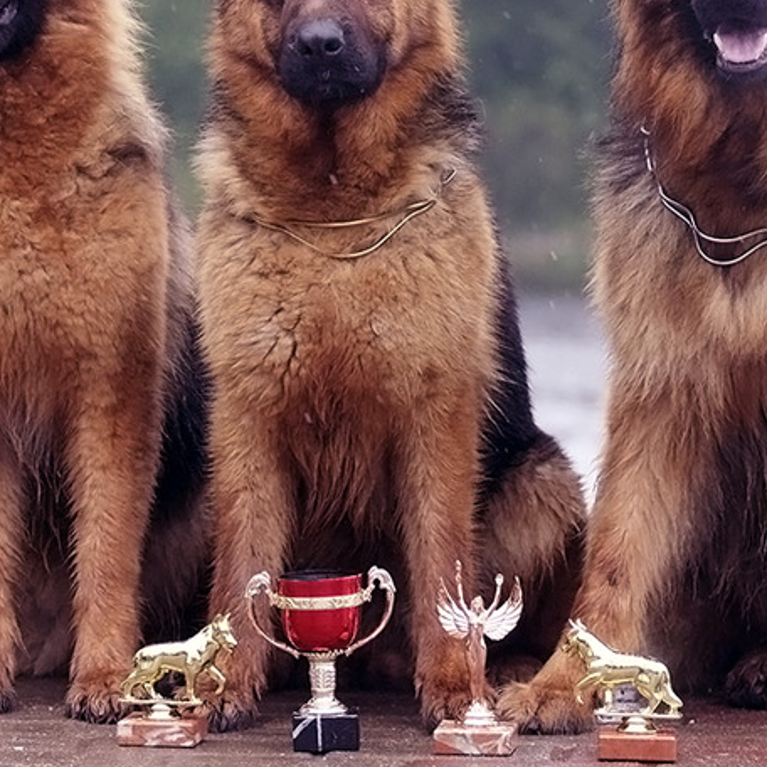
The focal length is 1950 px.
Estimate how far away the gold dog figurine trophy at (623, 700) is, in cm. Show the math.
Edge pixels: (576, 619), (624, 761)
Physical span ~ 31.2 cm
Apparent span = sqrt((624 - 576)**2 + (761 - 619)**2) = 150 px
Depth = focal length * physical span / apparent span = 1950 * 31.2 / 150 = 405.6 cm
